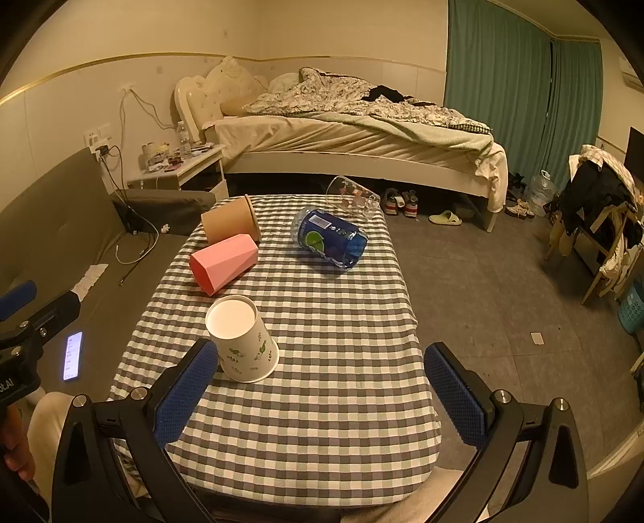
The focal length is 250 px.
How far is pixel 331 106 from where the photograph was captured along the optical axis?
1.254 m

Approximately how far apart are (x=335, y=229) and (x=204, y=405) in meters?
0.290

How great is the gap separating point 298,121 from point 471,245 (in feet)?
4.164

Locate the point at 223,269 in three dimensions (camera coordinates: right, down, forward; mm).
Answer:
(-136, -1, 325)

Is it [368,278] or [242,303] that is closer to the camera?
[242,303]

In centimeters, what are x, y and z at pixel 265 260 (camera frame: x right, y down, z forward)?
(-9.2, -1.6, 40.3)

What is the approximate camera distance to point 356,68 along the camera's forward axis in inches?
78.87

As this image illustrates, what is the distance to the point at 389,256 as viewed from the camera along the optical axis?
1.352 ft

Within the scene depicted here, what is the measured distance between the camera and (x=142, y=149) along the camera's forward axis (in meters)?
0.944

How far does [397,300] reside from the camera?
13.31 inches

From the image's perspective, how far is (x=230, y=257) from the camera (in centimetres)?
33.4

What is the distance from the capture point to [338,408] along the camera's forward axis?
0.753ft

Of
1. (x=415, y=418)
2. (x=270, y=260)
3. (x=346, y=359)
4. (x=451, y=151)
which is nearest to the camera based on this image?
(x=415, y=418)

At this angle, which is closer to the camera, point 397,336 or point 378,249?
point 397,336

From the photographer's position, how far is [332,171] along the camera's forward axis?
1.379 meters

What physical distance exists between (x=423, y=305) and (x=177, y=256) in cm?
93.9

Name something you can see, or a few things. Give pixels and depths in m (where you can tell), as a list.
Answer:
- pink faceted cup (223, 262): 0.325 m
- clear glass cup (354, 197)
- cluttered chair (599, 217)
- table (322, 402): 0.235 m
- blue plastic cup (330, 239): 0.359 m
- brown paper cup (231, 223): 0.377 m

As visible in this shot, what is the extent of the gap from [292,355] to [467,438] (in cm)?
23.7
